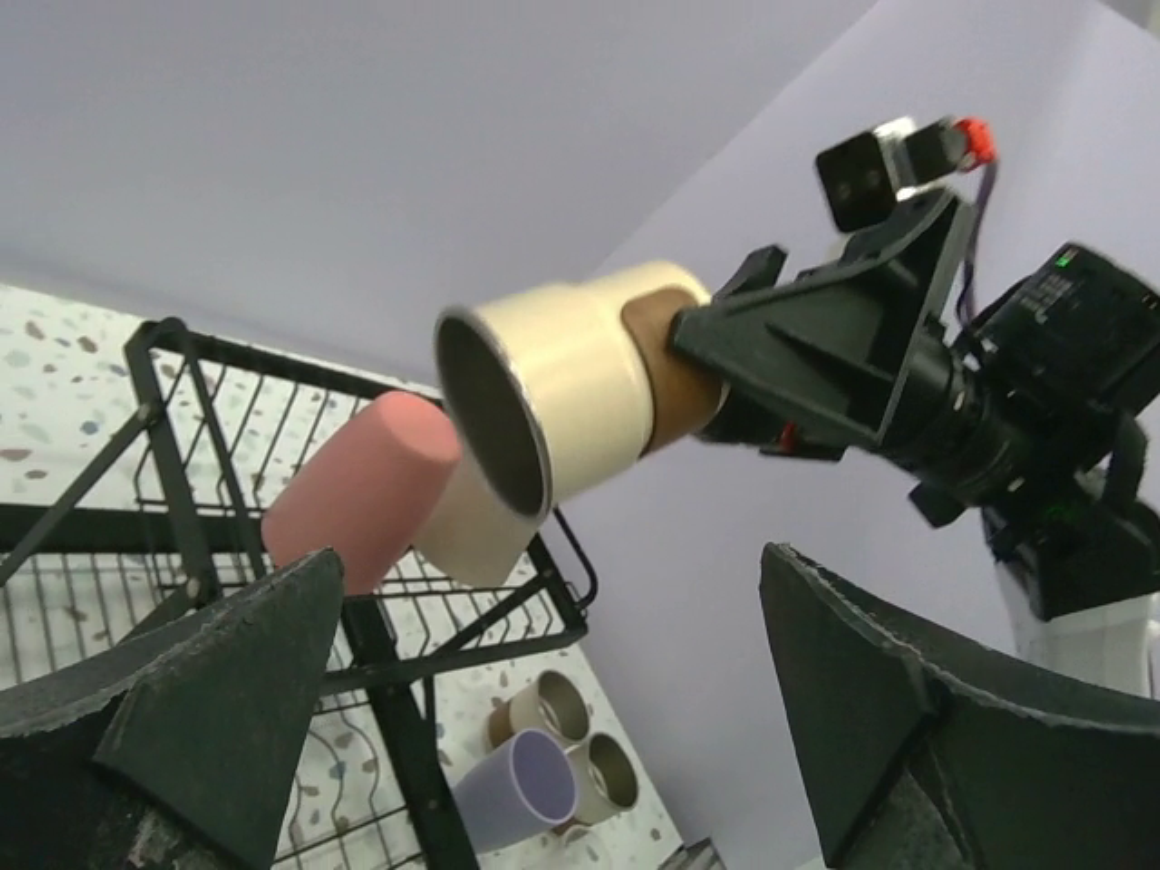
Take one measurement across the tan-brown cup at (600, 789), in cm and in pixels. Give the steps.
Physical size ~ 8.2 cm
Edges: (595, 822), (610, 739)
Size in the image = sqrt((610 - 595)**2 + (822 - 739)**2) = 84 px
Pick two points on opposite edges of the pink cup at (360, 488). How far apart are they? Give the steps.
Physical size ~ 6.7 cm
Edges: (316, 454), (416, 532)
Size in the image = sqrt((416 - 316)**2 + (532 - 454)**2) = 127 px
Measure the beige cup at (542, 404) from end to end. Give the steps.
Physical size ~ 8.2 cm
Edges: (456, 425), (693, 368)
Size in the image = sqrt((693 - 456)**2 + (425 - 368)**2) = 244 px
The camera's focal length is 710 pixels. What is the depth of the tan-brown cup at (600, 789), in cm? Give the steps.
Distance = focal length * physical size / size in the image = 710 * 8.2 / 84 = 69.3 cm
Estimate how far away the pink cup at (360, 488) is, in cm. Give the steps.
Distance = focal length * physical size / size in the image = 710 * 6.7 / 127 = 37.5 cm
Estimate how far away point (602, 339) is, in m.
0.212
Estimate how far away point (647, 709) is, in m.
0.936
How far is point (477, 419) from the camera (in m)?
0.241
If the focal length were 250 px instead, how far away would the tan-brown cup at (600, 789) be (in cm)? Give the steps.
Distance = focal length * physical size / size in the image = 250 * 8.2 / 84 = 24.4 cm
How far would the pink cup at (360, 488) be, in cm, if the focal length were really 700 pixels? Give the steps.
Distance = focal length * physical size / size in the image = 700 * 6.7 / 127 = 36.9 cm
